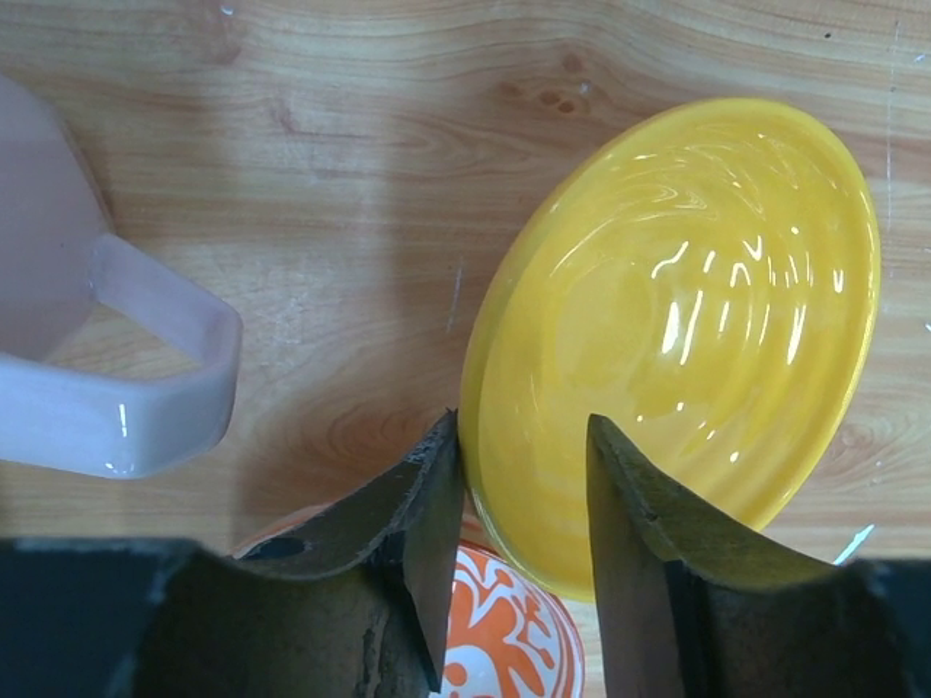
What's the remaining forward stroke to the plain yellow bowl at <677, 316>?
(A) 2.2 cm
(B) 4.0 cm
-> B
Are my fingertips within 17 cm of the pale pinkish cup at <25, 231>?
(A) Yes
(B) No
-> A
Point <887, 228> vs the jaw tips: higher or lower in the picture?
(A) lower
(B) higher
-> B
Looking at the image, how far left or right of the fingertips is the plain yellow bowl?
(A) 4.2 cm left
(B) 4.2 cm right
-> B
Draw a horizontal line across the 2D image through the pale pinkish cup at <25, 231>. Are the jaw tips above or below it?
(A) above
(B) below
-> B
